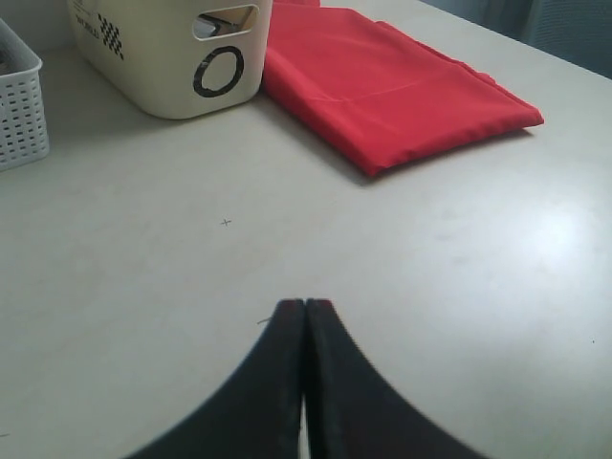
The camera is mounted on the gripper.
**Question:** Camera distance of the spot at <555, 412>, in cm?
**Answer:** 30.7 centimetres

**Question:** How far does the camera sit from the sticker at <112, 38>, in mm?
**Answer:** 491 millimetres

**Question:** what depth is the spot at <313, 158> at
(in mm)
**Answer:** 487 millimetres

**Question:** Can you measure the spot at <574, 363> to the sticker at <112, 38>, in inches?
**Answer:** 20.0 inches

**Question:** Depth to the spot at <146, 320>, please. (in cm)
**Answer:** 31.9 centimetres

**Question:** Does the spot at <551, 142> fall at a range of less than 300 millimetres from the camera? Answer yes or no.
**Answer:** no

